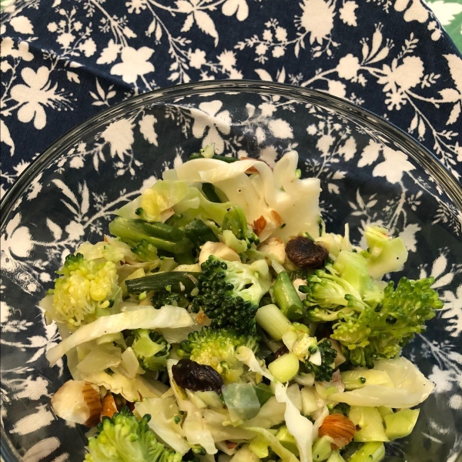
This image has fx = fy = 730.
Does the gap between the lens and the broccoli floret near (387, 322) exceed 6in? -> Yes
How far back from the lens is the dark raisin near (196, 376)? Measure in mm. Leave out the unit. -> 218
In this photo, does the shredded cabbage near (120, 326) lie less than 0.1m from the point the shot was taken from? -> No
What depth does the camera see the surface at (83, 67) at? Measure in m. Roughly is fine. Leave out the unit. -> 0.30
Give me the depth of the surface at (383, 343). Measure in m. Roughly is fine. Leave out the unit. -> 0.23
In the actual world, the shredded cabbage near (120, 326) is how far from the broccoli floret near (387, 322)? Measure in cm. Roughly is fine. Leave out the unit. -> 8
